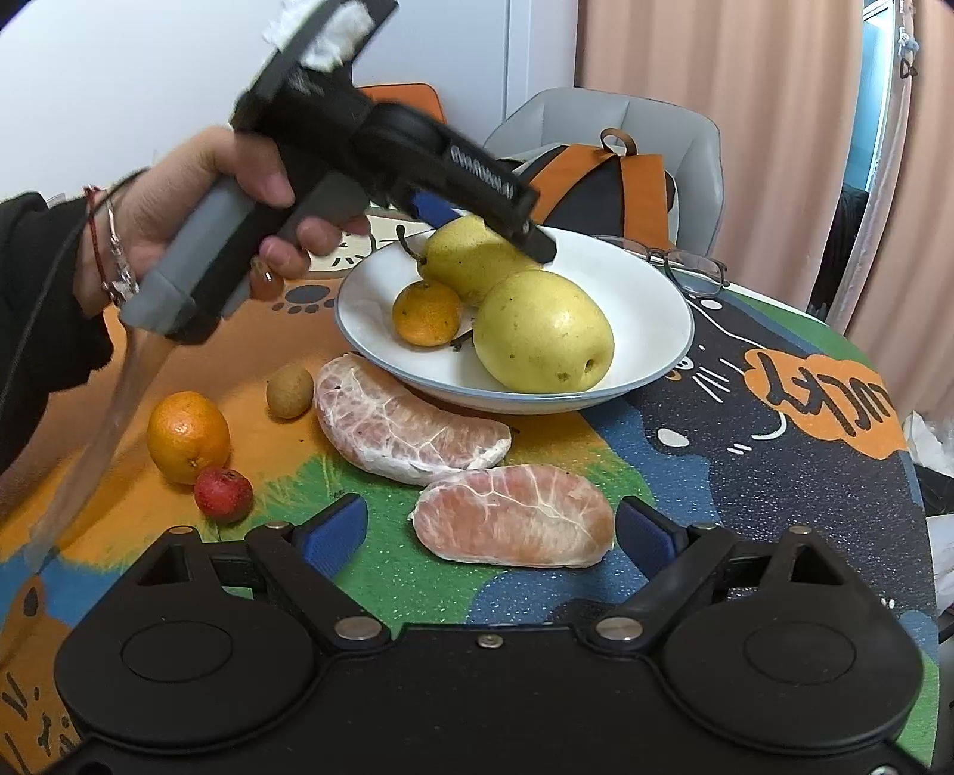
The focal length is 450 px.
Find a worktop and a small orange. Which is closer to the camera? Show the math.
Worktop: at (776, 507), depth ≈ 18.0 cm
Small orange: at (427, 314), depth ≈ 23.8 cm
Comparison: 18.0 < 23.8
Answer: worktop
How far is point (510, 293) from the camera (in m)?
0.197
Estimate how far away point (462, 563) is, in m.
0.162
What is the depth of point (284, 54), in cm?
11.4
